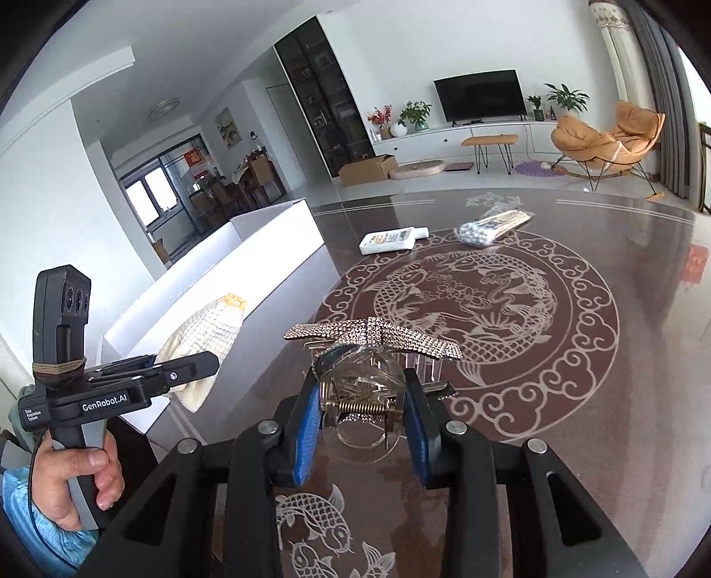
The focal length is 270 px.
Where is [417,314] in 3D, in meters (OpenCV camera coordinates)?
(0.063, 0.010, 0.298)

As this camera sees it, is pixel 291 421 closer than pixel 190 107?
Yes

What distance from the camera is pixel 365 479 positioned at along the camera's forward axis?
178 mm

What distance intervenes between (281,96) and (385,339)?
5.350 meters

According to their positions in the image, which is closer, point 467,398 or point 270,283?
point 467,398

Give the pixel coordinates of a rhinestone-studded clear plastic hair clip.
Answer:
(373, 356)

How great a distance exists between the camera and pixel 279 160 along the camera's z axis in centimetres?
411.6

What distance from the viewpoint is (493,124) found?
195.7 cm

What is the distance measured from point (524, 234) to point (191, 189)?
6288 mm

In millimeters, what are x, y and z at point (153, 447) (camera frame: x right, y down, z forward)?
(-291, 200, 263)

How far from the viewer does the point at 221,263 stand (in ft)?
1.222

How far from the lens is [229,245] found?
25.39 inches

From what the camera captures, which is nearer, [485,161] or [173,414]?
[173,414]

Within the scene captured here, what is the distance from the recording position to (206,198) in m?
4.524

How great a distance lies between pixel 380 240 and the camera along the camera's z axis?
43.2cm

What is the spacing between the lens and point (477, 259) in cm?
33.3

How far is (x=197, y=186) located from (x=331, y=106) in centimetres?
365.1

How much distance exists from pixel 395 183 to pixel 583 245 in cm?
254.7
